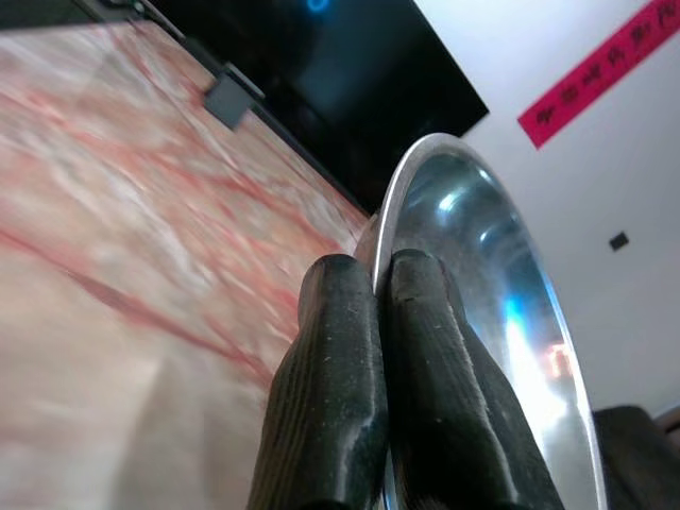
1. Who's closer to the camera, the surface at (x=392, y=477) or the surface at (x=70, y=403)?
The surface at (x=392, y=477).
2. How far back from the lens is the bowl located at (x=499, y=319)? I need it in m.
About 0.218 metres.
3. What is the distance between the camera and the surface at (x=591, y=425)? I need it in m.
About 0.206 metres.
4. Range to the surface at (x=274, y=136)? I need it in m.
About 0.905 metres.
